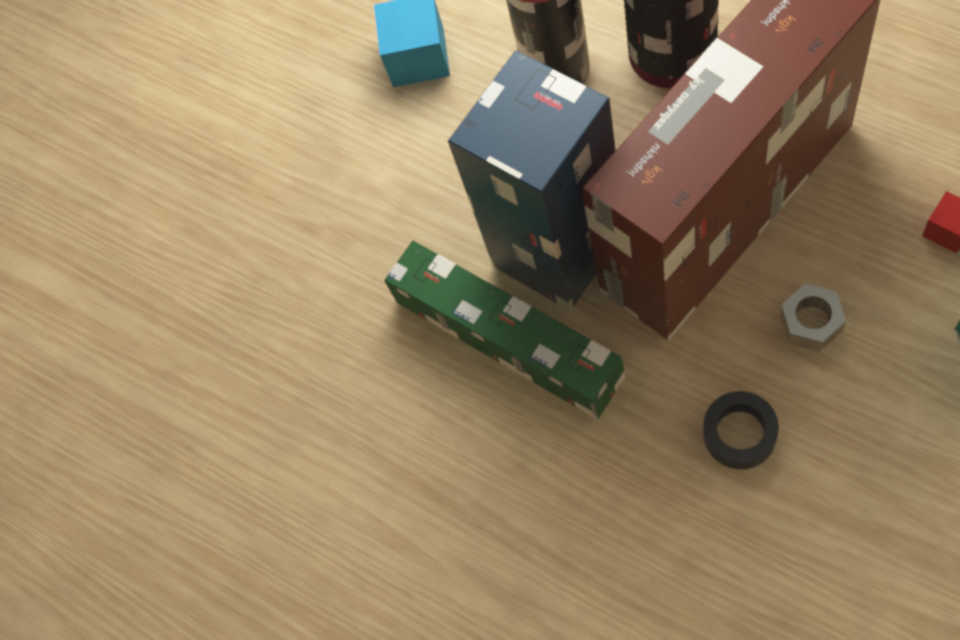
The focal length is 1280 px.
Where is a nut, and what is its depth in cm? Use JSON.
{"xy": [820, 302], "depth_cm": 89.0}
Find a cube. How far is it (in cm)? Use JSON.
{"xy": [411, 41], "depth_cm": 98.0}
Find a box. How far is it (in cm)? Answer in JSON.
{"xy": [725, 153], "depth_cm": 77.3}
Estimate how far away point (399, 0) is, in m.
0.996
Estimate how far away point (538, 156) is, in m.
0.762
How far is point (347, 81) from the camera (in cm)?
103.2
